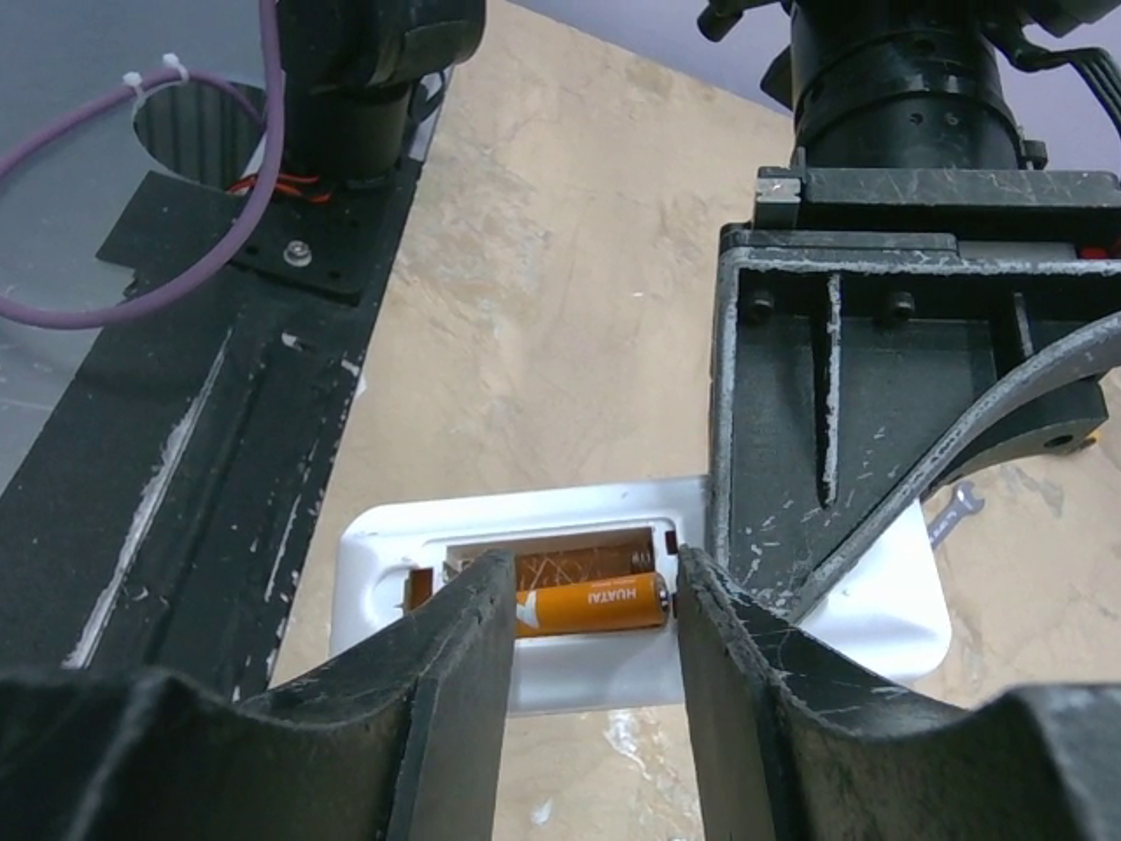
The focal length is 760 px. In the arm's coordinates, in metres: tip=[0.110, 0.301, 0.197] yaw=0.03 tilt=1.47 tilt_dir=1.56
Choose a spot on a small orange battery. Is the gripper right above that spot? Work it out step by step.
Small orange battery: pixel (615, 603)
Spot straight below the gripper: (576, 589)
Gap right in the picture ≈ 0.007 m
Gap up in the picture ≈ -0.003 m
Picture right, in the arm's axes = (cos(yaw), sin(yaw)) = (cos(0.03), sin(0.03)) = (1.000, 0.030)
Picture up, in the arm's axes = (-sin(yaw), cos(yaw)) = (-0.030, 1.000)
Move = gap right * picture right + gap up * picture up = 0.007 * (1.000, 0.030) + (-0.003) * (-0.030, 1.000) = (0.007, -0.003) m
New position = tip + move = (0.110, 0.301) + (0.007, -0.003) = (0.117, 0.298) m
Distance to move = sqrt(0.007^2 + (-0.003)^2) = 0.008 m
Lined up (within 0.02 m)? 0.008 < 0.02, so yes
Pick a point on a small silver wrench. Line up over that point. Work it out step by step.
Small silver wrench: pixel (965, 503)
Spot straight below the gripper: (576, 589)
Gap right in the picture ≈ 0.313 m
Gap up in the picture ≈ 0.180 m
Picture right, in the arm's axes = (cos(yaw), sin(yaw)) = (cos(0.03), sin(0.03)) = (1.000, 0.030)
Picture up, in the arm's axes = (-sin(yaw), cos(yaw)) = (-0.030, 1.000)
Move = gap right * picture right + gap up * picture up = 0.313 * (1.000, 0.030) + 0.180 * (-0.030, 1.000) = (0.308, 0.189) m
New position = tip + move = (0.110, 0.301) + (0.308, 0.189) = (0.418, 0.490) m
Distance to move = sqrt(0.308^2 + 0.189^2) = 0.361 m
Already lined up (within 0.02 m)? 0.361 >= 0.02, so no
